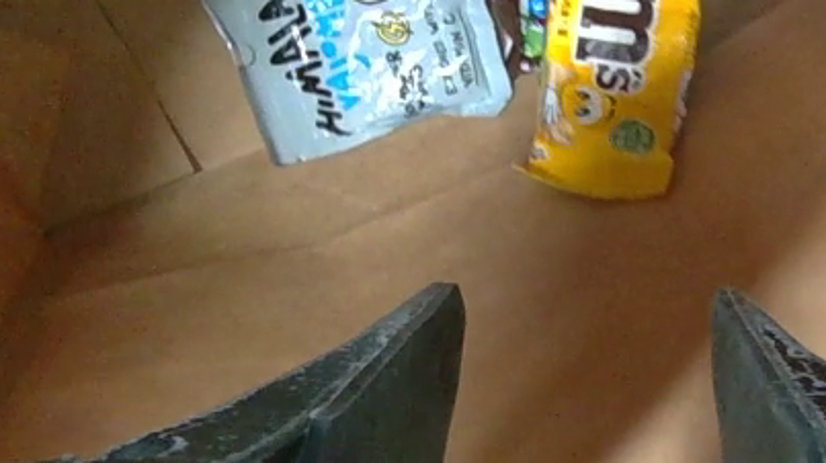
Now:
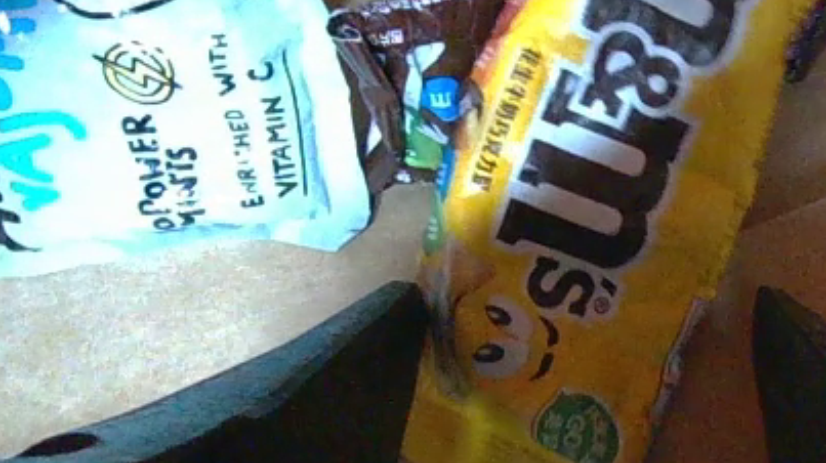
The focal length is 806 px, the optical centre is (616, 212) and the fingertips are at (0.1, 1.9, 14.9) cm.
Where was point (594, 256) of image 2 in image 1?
[626, 59]
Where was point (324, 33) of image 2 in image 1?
out of view
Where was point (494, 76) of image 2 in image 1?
out of view
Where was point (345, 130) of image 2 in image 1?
[493, 44]
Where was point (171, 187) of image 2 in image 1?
[412, 89]
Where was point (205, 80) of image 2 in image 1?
[424, 27]
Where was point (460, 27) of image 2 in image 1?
out of view
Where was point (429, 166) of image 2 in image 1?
[539, 59]
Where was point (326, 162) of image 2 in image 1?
[486, 64]
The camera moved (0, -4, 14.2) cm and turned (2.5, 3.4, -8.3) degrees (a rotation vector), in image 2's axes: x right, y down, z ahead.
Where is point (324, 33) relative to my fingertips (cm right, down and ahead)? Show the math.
In image 1: out of view, so can't triangulate
Depth by eye ≈ 15.7 cm
Right of the camera = (x - centre x) * depth / focal length = (324 - 616) * 15.7 / 806 = -5.7 cm
Down from the camera = (y - centre y) * depth / focal length = (33 - 212) * 15.7 / 806 = -3.5 cm
Offset = (right, down, depth) - fingertips = (-5.7, -3.5, 15.7) - (0.1, 1.9, 14.9) = (-5.8, -5.4, 0.8) cm
Would the fingertips close on that exact spot? no
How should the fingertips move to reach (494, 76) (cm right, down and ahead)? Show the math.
In image 1: out of view, so can't triangulate
Depth by eye ≈ 13.2 cm
Right of the camera = (x - centre x) * depth / focal length = (494 - 616) * 13.2 / 806 = -2.0 cm
Down from the camera = (y - centre y) * depth / focal length = (76 - 212) * 13.2 / 806 = -2.2 cm
Offset = (right, down, depth) - fingertips = (-2.0, -2.2, 13.2) - (0.1, 1.9, 14.9) = (-2.1, -4.1, -1.7) cm
Would the fingertips close on that exact spot? no
